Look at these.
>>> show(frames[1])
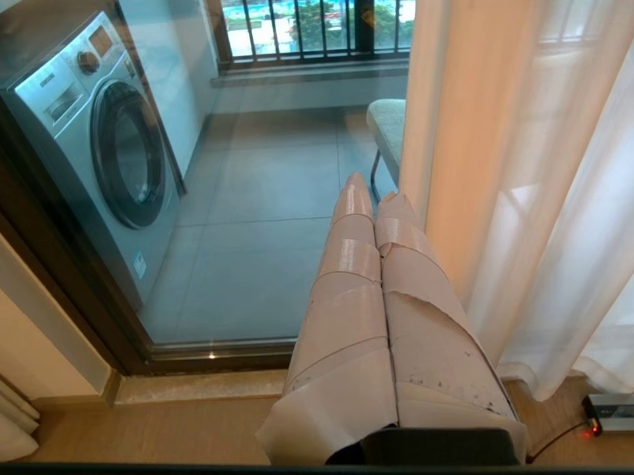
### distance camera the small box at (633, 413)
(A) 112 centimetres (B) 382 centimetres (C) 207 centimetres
A

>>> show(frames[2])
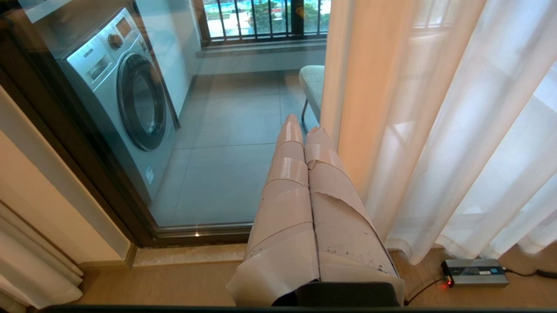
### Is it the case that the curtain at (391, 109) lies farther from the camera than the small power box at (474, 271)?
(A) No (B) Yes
A

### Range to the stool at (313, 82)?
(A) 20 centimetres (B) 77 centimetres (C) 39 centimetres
B

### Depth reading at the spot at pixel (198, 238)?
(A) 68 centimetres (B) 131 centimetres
B

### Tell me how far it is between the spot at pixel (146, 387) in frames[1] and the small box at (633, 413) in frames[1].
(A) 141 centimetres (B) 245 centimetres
A

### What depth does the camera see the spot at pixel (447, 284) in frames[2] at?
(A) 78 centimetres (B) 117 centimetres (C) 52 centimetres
B

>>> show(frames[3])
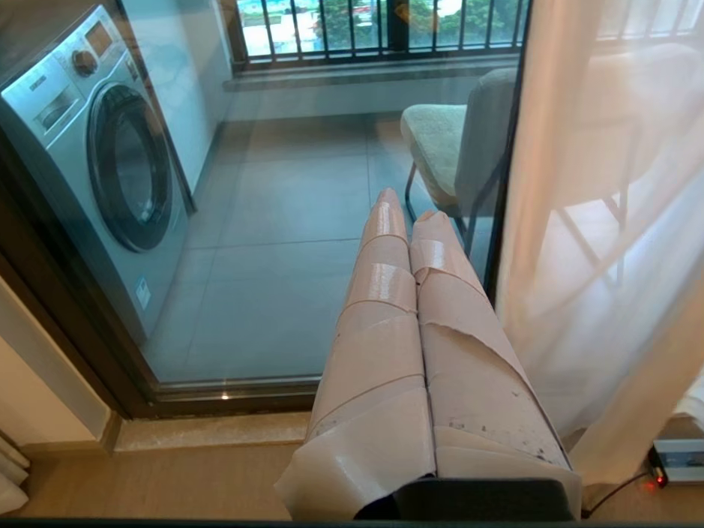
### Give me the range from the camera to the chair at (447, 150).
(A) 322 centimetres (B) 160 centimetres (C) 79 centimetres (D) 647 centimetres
C

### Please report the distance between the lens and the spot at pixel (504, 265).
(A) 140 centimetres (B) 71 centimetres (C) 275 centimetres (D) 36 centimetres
B

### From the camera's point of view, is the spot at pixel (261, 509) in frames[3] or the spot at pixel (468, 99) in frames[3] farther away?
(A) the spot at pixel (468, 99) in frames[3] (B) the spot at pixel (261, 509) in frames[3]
B

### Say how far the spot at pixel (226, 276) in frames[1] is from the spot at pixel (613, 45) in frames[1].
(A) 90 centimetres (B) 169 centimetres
A

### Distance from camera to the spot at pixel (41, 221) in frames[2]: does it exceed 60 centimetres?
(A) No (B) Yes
B

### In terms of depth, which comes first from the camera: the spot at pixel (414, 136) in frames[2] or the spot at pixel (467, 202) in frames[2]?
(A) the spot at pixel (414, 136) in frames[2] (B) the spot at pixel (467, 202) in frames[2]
A

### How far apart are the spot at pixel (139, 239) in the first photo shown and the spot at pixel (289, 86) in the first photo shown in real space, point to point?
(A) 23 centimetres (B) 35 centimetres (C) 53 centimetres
C

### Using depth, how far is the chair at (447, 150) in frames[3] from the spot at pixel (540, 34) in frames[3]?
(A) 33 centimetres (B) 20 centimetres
A

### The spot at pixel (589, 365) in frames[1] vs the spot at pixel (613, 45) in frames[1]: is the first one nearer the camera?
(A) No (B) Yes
A

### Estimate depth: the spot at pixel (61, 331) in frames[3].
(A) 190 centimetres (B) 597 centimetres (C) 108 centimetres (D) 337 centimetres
C

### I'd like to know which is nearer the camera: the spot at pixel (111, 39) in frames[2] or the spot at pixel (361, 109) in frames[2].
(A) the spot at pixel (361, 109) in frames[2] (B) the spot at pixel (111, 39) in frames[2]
A

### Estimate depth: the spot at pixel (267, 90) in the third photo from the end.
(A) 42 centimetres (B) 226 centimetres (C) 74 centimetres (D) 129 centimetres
C

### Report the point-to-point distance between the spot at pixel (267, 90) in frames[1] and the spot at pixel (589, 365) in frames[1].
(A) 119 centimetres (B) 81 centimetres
A

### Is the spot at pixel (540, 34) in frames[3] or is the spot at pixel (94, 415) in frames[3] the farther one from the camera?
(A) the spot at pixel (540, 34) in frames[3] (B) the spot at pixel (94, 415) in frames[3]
B

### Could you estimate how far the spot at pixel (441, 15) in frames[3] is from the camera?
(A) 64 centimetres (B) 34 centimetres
A

